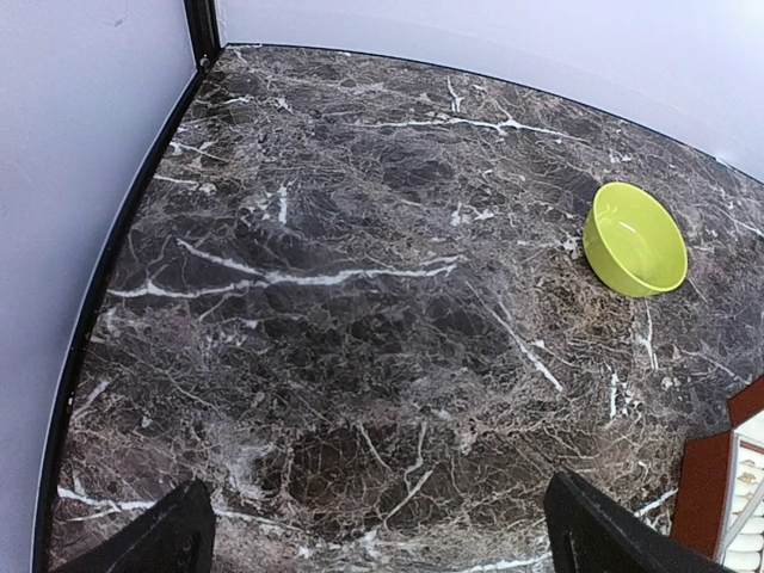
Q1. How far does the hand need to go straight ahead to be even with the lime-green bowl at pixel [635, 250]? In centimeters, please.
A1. 27.3 centimeters.

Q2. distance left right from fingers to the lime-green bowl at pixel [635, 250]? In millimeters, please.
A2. It's 258 millimeters right.

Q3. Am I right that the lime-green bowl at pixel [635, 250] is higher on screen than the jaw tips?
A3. Yes.

